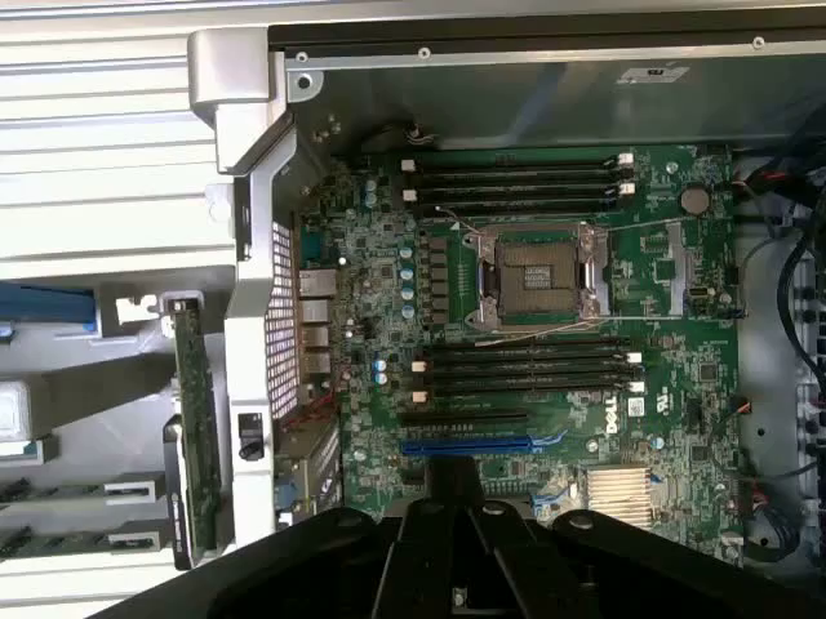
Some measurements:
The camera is 36.8 cm above the table.
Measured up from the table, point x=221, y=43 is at 16.7 cm.
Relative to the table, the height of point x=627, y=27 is 14.5 cm.
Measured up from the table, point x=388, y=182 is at 1.6 cm.
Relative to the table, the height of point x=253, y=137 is 16.2 cm.
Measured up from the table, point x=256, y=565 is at 28.4 cm.
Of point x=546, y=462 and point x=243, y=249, point x=243, y=249 is higher.
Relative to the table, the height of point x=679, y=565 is 28.0 cm.
